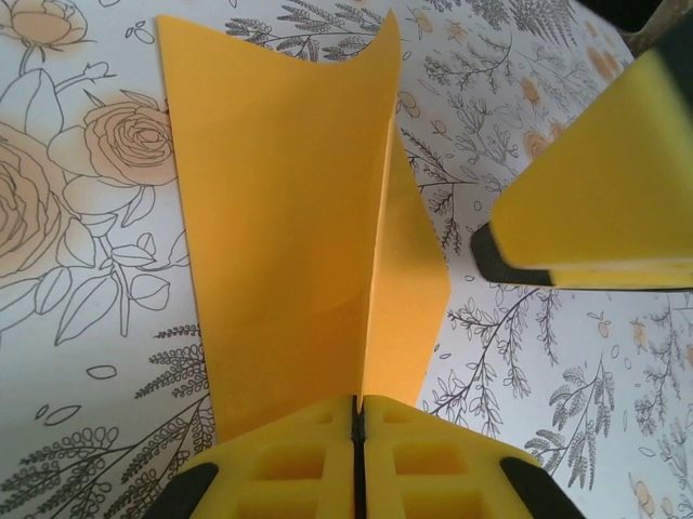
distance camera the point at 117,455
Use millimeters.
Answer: Its depth is about 86 millimeters.
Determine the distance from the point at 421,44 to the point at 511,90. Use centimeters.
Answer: Roughly 8 centimeters.
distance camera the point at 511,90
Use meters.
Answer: Somewhere near 0.26 meters.
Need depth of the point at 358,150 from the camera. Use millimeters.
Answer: Roughly 153 millimeters from the viewpoint.
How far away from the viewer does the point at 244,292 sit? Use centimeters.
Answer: 11 centimeters, roughly.
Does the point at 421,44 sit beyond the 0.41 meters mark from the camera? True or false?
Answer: false
